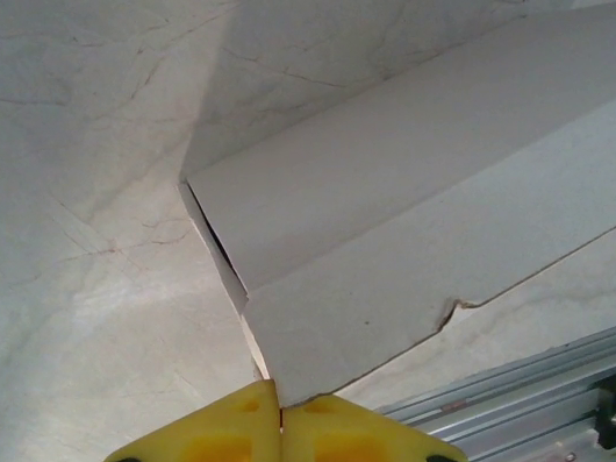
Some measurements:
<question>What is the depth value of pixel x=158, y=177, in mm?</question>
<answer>approx. 204 millimeters</answer>
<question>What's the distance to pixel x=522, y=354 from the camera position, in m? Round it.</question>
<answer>approx. 0.33 meters</answer>
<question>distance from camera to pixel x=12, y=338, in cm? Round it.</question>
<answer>approx. 20 centimeters</answer>
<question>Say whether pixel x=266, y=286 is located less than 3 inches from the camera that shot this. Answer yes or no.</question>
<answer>no</answer>
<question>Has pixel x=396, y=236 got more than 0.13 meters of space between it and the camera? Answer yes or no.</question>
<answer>no</answer>
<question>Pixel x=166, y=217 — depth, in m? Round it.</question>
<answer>approx. 0.21 meters</answer>
